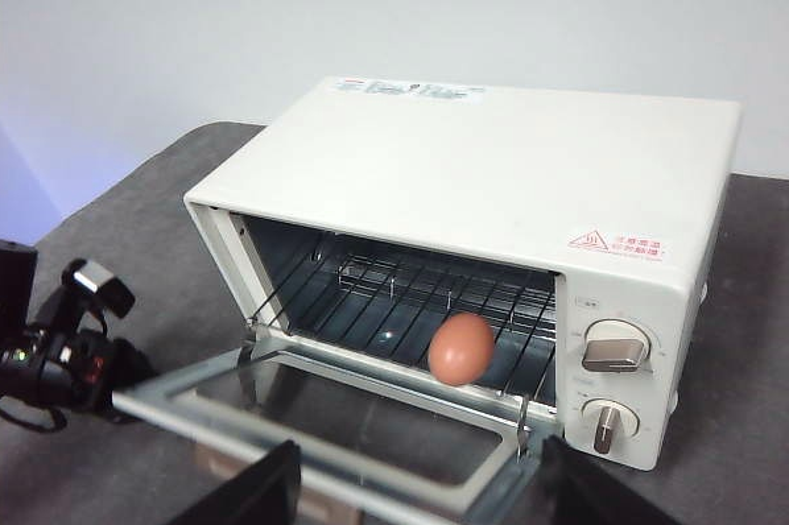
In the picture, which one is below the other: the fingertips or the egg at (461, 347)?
In the picture, the fingertips are below the egg at (461, 347).
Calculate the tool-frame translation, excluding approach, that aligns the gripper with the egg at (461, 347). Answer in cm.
Move the gripper 2.9 cm to the right and 10.4 cm down.
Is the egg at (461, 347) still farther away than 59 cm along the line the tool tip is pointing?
No
